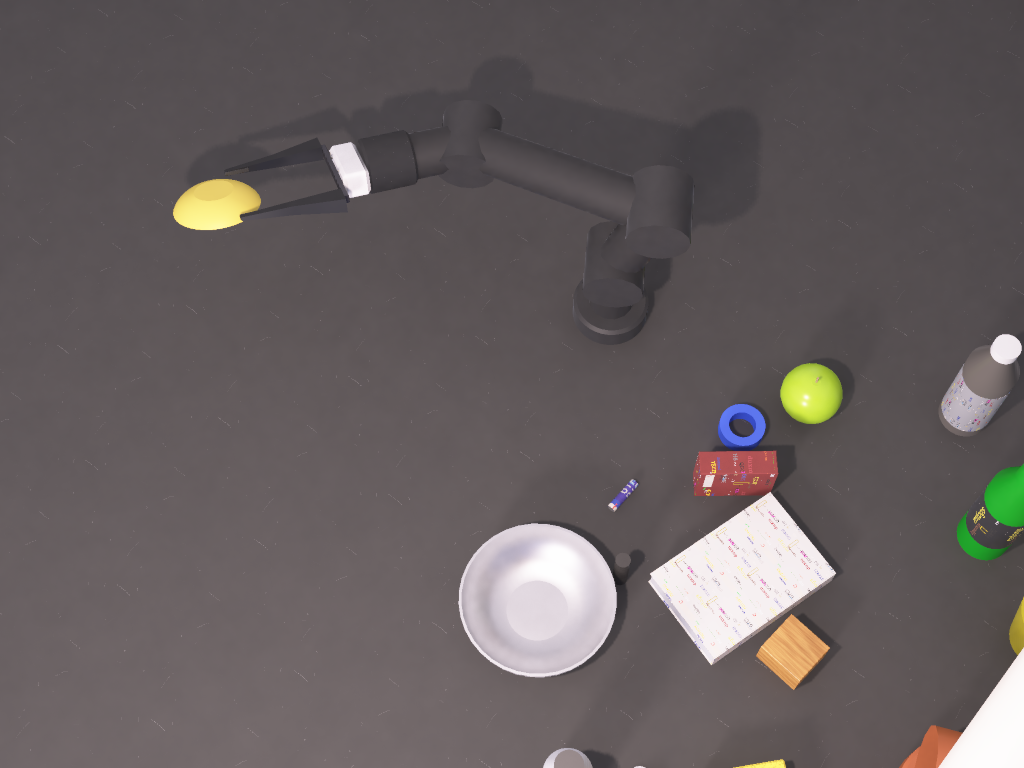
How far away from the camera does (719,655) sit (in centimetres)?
163.8

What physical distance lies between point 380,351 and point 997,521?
74.1 centimetres

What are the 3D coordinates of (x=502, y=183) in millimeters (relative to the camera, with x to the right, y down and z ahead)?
(-12, -258, 1928)

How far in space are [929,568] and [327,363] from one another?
0.75 m

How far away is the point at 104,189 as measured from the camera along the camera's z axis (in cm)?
192.9

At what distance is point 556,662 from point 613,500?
0.20 m

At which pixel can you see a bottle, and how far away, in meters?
(981,386), 1.661 meters

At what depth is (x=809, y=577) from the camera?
1673 millimetres

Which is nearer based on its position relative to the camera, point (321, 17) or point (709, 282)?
point (709, 282)

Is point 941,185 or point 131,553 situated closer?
point 131,553

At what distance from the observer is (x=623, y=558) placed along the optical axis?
164.6 centimetres

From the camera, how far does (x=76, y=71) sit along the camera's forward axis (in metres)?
2.01

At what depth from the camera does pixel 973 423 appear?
5.706ft

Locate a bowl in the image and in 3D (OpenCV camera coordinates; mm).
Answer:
[215,204], at (-328, -198, 1654)

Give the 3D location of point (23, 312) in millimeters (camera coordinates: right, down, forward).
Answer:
(-605, -89, 1855)

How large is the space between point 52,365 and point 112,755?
1.596ft

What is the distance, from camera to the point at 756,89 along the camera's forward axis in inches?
78.19

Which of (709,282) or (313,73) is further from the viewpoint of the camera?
(313,73)

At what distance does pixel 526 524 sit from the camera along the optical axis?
167.9 centimetres
